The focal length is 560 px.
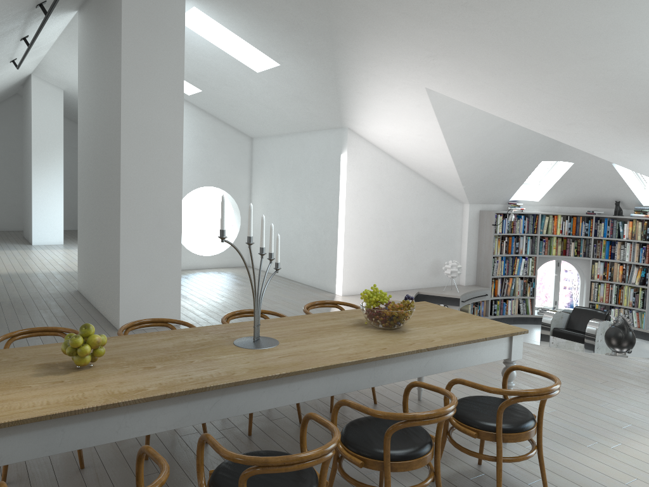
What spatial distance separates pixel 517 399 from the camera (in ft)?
9.37

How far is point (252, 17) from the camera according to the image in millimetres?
6325

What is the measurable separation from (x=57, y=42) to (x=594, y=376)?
10.1 metres

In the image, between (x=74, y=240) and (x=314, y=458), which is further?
(x=74, y=240)

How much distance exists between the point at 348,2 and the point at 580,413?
4.10 meters

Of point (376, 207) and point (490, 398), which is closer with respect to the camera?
point (490, 398)

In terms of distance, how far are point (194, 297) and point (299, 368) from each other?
226 inches

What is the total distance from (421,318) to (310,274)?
18.5ft

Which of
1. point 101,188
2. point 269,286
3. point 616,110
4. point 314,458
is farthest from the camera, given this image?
point 269,286

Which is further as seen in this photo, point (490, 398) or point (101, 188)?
point (101, 188)

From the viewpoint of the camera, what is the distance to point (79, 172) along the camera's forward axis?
327 inches

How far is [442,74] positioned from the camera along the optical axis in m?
5.92

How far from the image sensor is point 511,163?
8.91 meters

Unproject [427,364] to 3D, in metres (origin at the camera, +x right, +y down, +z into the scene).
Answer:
(0.62, 0.83, 3.36)

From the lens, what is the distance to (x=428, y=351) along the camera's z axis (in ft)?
11.0

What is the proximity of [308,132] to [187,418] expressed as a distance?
24.4ft

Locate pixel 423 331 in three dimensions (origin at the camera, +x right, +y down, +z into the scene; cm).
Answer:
(65, 68, 366)

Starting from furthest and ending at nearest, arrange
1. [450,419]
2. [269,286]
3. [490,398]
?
1. [269,286]
2. [490,398]
3. [450,419]

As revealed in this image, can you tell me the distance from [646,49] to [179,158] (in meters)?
4.77

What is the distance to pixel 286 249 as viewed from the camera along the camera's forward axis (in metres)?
10.3

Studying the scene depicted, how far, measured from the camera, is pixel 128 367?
2.77 metres

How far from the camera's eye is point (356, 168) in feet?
28.7

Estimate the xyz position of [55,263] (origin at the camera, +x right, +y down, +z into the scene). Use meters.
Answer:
(-5.30, 0.73, 11.07)
